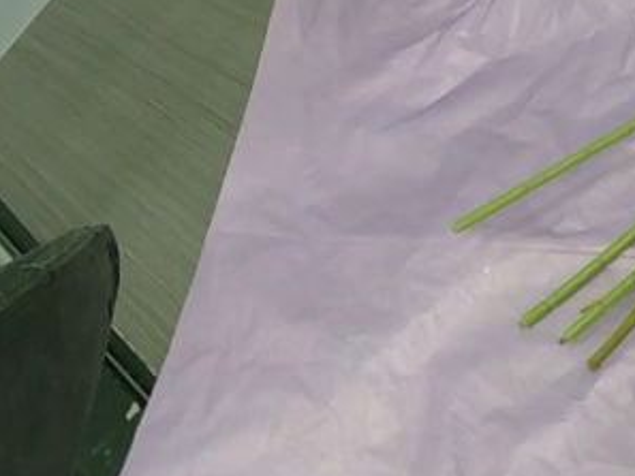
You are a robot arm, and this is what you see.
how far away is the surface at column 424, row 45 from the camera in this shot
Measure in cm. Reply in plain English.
Close to 51.0 cm.
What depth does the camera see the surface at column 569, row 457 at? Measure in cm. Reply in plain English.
Somewhere near 37.5 cm.
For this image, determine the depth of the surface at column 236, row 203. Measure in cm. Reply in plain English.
About 53.3 cm from the camera.
